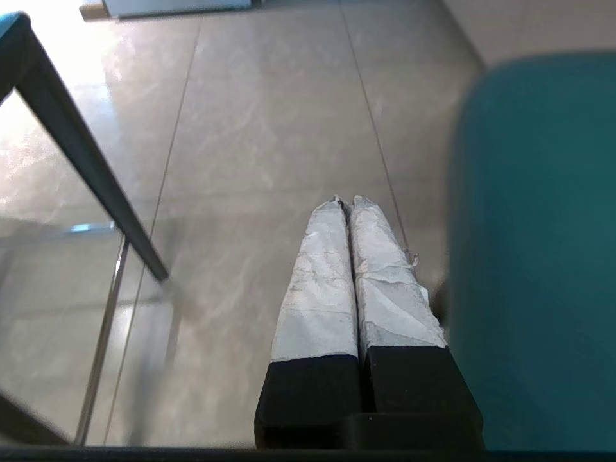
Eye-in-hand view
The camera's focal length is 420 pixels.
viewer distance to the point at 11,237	95.7 cm
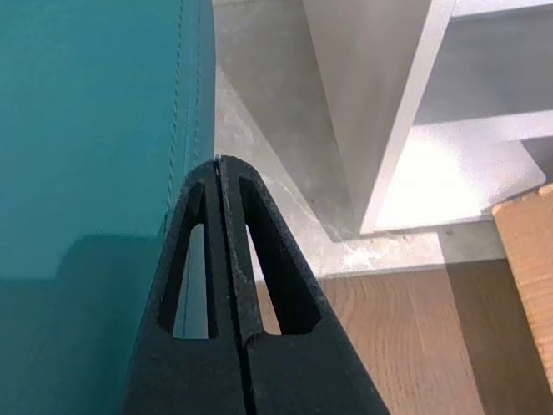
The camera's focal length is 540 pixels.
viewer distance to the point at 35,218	17.9 cm
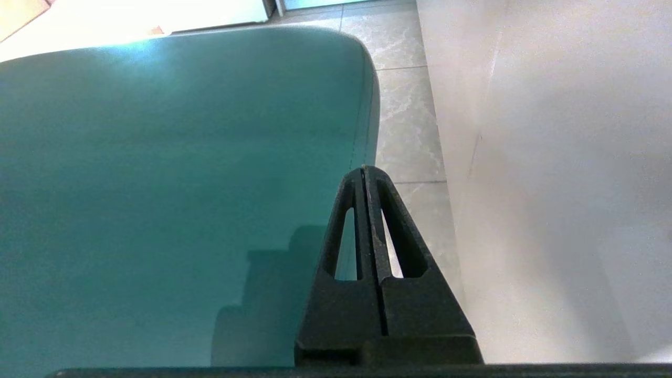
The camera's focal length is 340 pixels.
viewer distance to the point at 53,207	22.1 cm
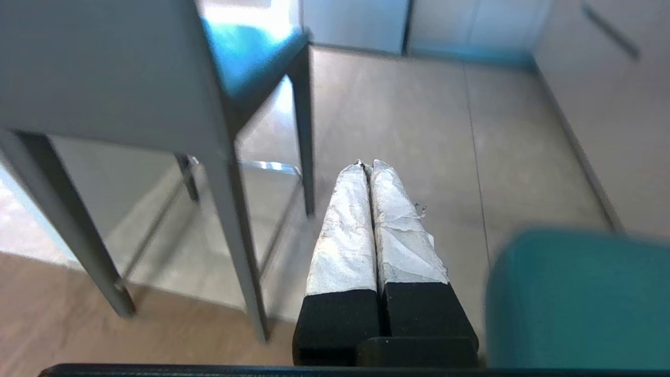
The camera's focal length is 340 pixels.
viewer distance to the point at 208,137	41.9 cm
